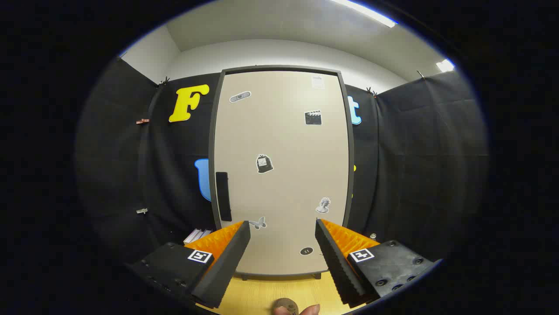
What's the z-distance of the shoe cabinet at pixel <281, 175> from the camera? Answer in a sentence.
Answer:
The range from the camera to the shoe cabinet at pixel <281, 175> is 13.9 in.
Which would the camera see as farther away: the spot at pixel <303, 86> or the spot at pixel <234, 62>? Answer in a sentence.
Answer:
Out of the spot at pixel <303, 86> and the spot at pixel <234, 62>, the one further from the camera is the spot at pixel <234, 62>.
What's the depth to the dark handle at pixel <223, 196>? Answer in a sentence.
Answer:
Measured from the camera, the dark handle at pixel <223, 196> is 13.5 in away.
How far is it from the dark handle at pixel <223, 196> over to the shoe cabinet at pixel <281, 175>? Answer in a sentence.
Answer:
A straight line from the dark handle at pixel <223, 196> to the shoe cabinet at pixel <281, 175> would be 6.5 in long.
Guess how far the spot at pixel <309, 253> is from the lens. Answer in a sentence.
Answer:
The spot at pixel <309, 253> sits 14.7 in from the camera.
Checking: how far is the spot at pixel <319, 144> from the spot at pixel <303, 86>? Answer in a sentence.
Answer:
Measured point to point, the spot at pixel <319, 144> and the spot at pixel <303, 86> are 7.6 in apart.
Work out how far the spot at pixel <212, 165> is from the spot at pixel <309, 253>. Answer in a sentence.
Answer:
The segment joining the spot at pixel <212, 165> and the spot at pixel <309, 253> has a length of 16.9 in.
Report the point-to-point distance between the spot at pixel <369, 222> and the spot at pixel <301, 246>. Answer in a sentence.
Answer:
The direct distance between the spot at pixel <369, 222> and the spot at pixel <301, 246> works out to 35.4 in.
